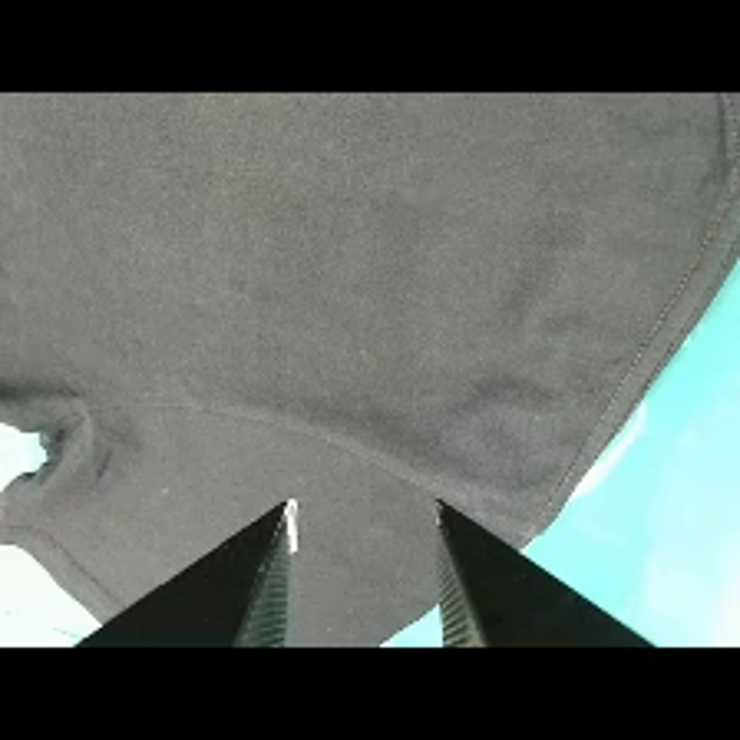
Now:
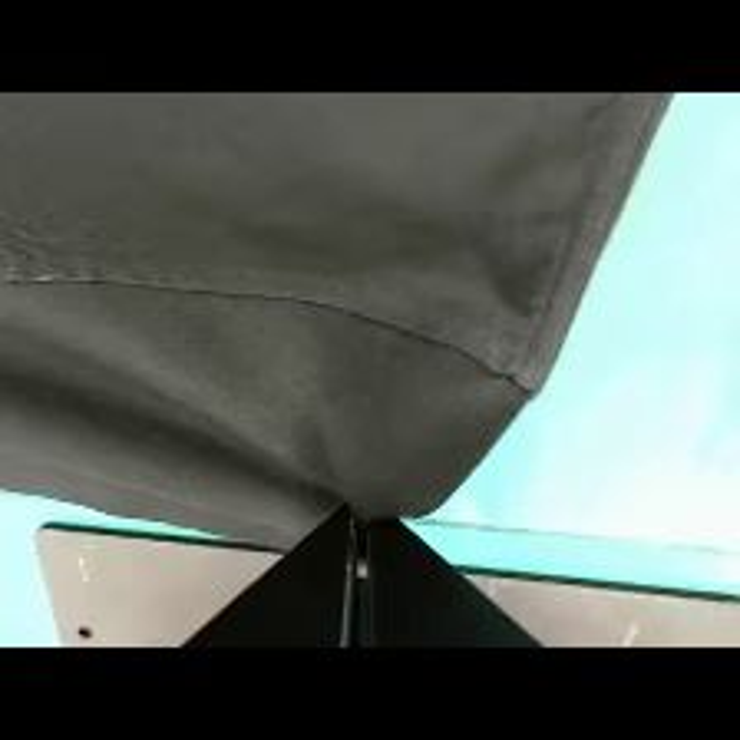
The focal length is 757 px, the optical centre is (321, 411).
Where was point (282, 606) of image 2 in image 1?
on the gripper
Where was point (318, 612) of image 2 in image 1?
on the gripper
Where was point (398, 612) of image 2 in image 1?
on the gripper
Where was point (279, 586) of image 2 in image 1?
on the gripper
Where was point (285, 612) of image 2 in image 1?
on the gripper
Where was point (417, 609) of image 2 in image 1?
on the gripper
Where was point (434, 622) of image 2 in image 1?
on the gripper
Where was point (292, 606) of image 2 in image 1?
on the gripper
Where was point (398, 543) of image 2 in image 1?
on the gripper
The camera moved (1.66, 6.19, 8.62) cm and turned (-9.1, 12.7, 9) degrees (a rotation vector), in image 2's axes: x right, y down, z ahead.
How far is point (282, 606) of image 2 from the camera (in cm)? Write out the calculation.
Match in image 1: it moves with the camera, so can't triangulate
Estimated depth ≈ 11.7 cm
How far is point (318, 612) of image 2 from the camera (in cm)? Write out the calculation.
Match in image 1: it moves with the camera, so can't triangulate
Estimated depth ≈ 11.7 cm
